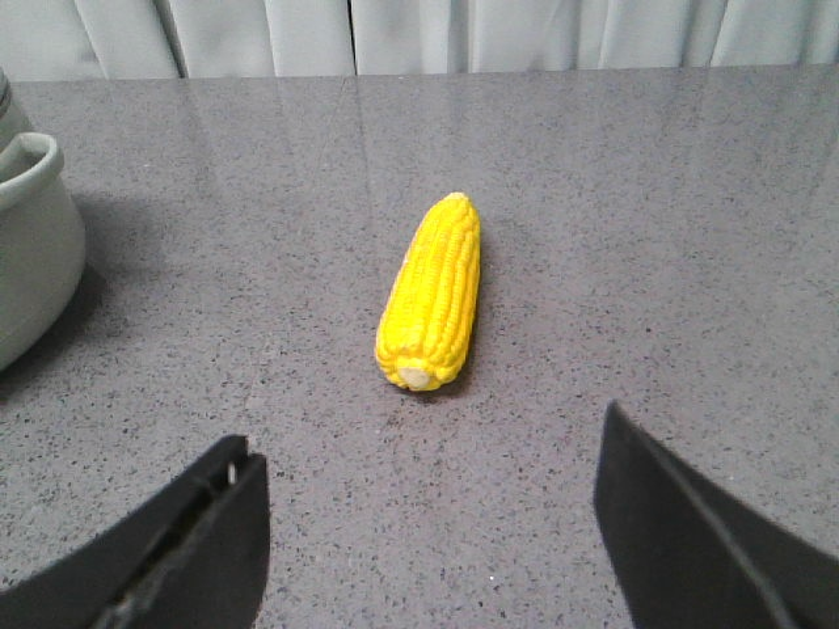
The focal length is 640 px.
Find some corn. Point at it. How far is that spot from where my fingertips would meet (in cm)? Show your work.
Where the fingertips would meet: pixel (431, 476), depth ≈ 11.7 cm
Corn: pixel (424, 333), depth ≈ 34.1 cm
Forward = object depth − fingertip depth = 34.1 − 11.7 = 22.4 cm
Right of the fingertips ≈ 0.2 cm
Down from the fingertips ≈ -1.4 cm
Total distance = √(forward² + right² + down²) = √(22.4² + 0.2² + (-1.4)²) = 22.4 cm
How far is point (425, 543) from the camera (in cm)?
29.8
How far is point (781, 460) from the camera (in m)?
0.325
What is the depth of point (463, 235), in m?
0.414
